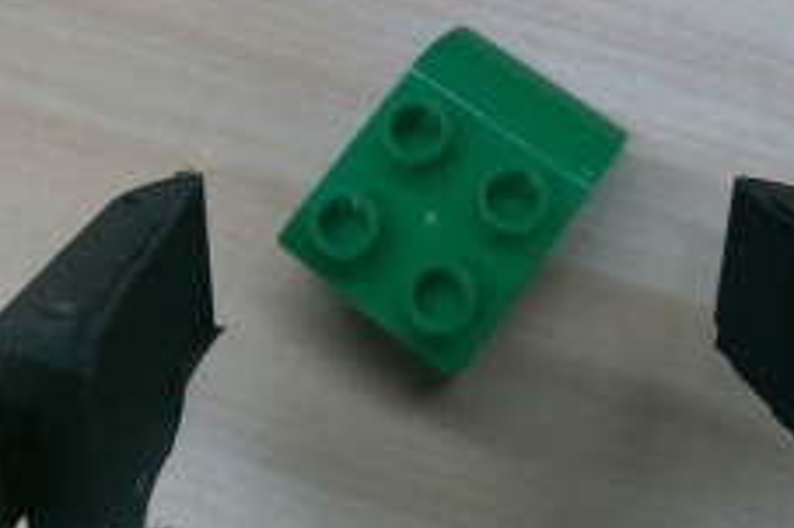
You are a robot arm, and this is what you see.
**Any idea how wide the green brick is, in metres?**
0.043 m

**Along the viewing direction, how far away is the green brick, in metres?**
0.105 m

